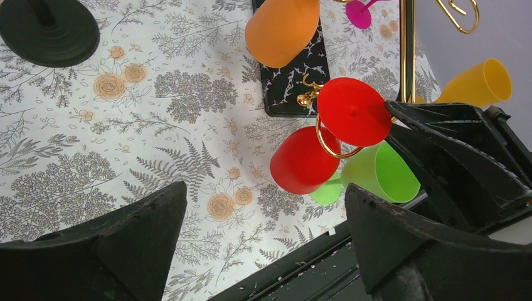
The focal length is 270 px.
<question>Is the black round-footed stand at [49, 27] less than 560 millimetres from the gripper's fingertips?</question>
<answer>Yes.</answer>
